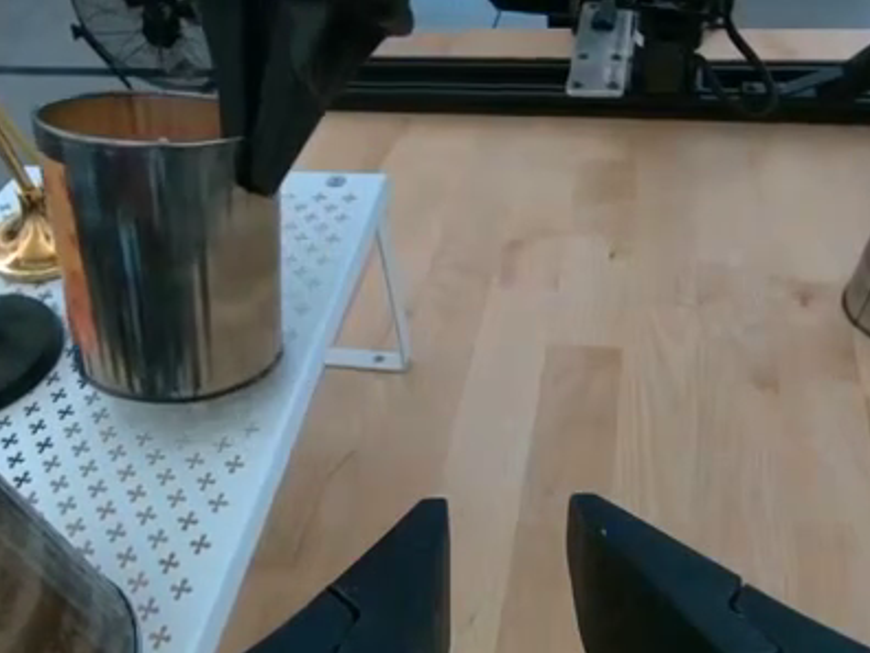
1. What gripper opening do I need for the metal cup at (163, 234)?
7.0 cm.
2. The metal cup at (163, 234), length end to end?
10.8 cm.
